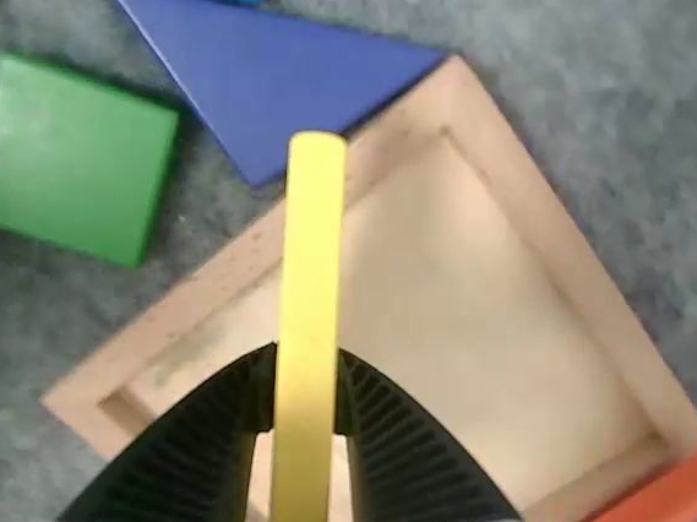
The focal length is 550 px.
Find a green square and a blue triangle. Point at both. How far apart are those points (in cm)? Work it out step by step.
Green square: pixel (77, 150), depth ≈ 11.8 cm
Blue triangle: pixel (265, 76), depth ≈ 11.5 cm
Gap across the image ≈ 4.3 cm
Depth gap = 11.8 - 11.5 = 0.3 cm
Total distance = sqrt(gap across the image^2 + depth gap^2) = sqrt(4.3^2 + 0.3^2) = 4.3 cm
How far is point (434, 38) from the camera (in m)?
0.124
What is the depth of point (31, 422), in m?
0.160
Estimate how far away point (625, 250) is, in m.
0.141
